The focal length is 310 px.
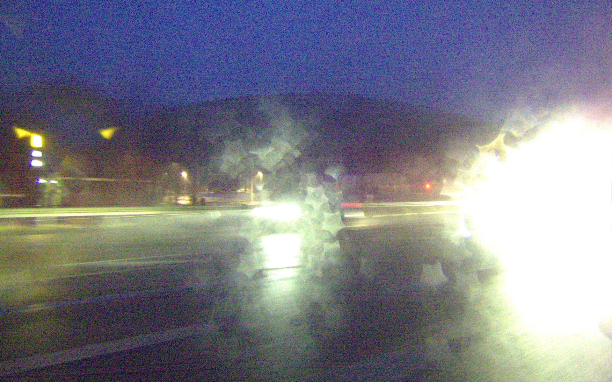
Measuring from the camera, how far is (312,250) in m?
7.96

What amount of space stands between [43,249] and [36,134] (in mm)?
46476

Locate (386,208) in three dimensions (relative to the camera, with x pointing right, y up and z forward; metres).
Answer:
(5.88, -1.08, 23.70)

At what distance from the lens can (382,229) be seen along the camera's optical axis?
12056 millimetres

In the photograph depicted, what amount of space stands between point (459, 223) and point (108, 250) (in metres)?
13.4

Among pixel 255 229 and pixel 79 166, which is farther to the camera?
pixel 79 166

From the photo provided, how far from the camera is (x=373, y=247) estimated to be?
846 cm

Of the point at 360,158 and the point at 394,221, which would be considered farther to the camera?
the point at 360,158

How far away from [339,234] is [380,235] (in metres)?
1.36

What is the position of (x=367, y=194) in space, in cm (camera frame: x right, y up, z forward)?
(378, -7, 2005)

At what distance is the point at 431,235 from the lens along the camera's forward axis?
1058 cm

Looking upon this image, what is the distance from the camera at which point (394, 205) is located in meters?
23.9

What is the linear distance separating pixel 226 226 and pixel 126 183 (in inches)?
1684

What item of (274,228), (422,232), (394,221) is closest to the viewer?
(422,232)

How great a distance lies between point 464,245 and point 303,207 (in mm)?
5860

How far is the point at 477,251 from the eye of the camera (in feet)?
26.3

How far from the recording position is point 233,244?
823 centimetres

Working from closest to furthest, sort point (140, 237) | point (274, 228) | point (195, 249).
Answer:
point (195, 249) → point (140, 237) → point (274, 228)

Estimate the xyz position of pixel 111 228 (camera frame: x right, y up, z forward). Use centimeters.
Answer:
(-754, -128, 1204)

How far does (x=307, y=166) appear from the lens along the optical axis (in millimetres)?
47130

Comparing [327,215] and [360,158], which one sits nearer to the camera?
[327,215]

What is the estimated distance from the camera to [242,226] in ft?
41.6

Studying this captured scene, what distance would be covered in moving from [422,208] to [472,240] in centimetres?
1353
